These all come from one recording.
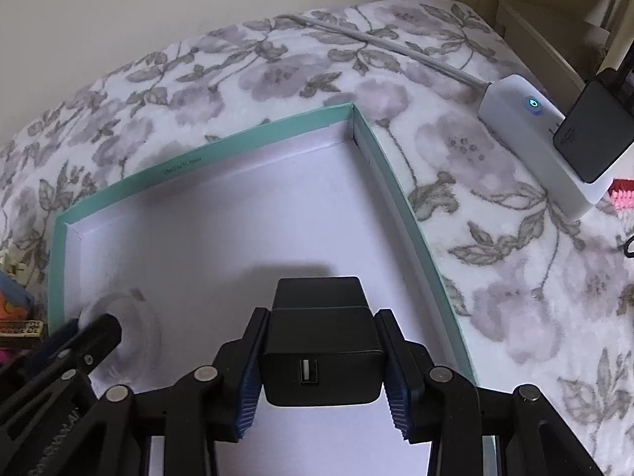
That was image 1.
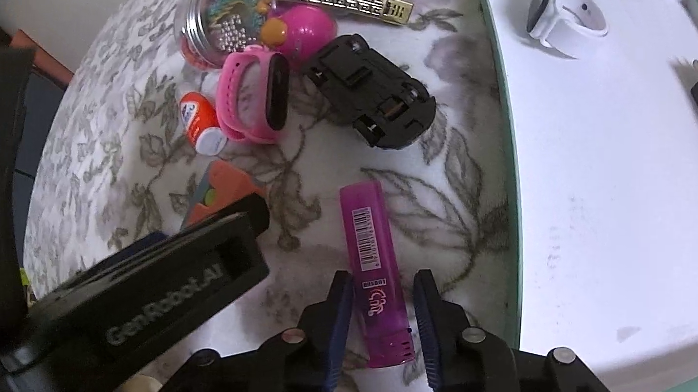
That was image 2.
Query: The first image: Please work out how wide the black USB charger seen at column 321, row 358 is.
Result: 0.038 m, roughly.
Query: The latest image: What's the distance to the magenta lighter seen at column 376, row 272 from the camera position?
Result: Around 0.119 m.
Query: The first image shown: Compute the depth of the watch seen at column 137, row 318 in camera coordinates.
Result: That's 0.157 m.
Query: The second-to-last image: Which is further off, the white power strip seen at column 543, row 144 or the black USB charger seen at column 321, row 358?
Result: The more distant is the white power strip.
